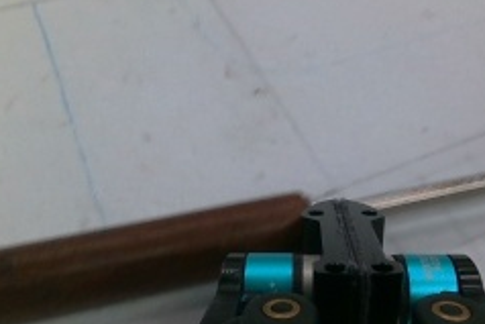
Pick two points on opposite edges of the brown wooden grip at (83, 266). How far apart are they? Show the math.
Physical size ≈ 1.8 cm
Endpoints: (76, 235), (92, 305)
Size in pixels = √((92 − 76)² + (305 − 235)²) = 72 px
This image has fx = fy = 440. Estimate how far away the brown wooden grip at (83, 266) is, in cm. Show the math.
Depth = focal length × physical size ÷ size in pixels = 440 × 1.8 ÷ 72 = 11.0 cm
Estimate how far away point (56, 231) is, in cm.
11.9
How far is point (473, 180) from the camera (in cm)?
13.8
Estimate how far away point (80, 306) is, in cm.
10.8
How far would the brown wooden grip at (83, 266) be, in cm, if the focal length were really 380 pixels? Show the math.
Depth = focal length × physical size ÷ size in pixels = 380 × 1.8 ÷ 72 = 9.5 cm
